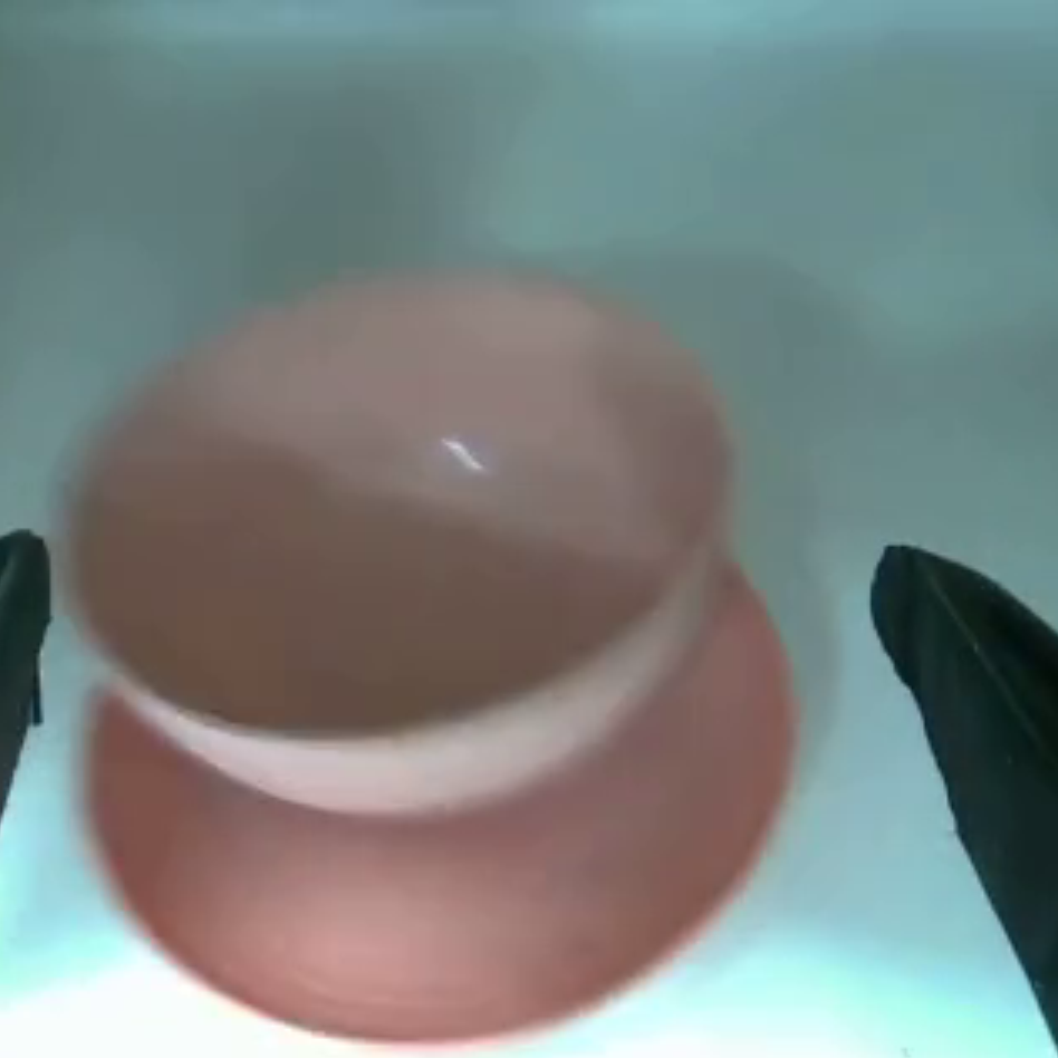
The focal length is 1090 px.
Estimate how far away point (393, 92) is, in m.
0.51
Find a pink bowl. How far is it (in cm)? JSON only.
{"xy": [396, 540], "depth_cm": 29.1}
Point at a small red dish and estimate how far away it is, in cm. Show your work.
Location: (446, 925)
Edge pixels: (126, 900), (790, 768)
Span in pixels = √((790 − 126)² + (900 − 768)²) = 677 px
Actual span ≈ 15.6 cm
Distance from the camera = focal length × actual span / span in pixels = 1090 × 15.6 / 677 = 25.1 cm
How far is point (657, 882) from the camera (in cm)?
24.0
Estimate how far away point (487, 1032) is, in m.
0.22
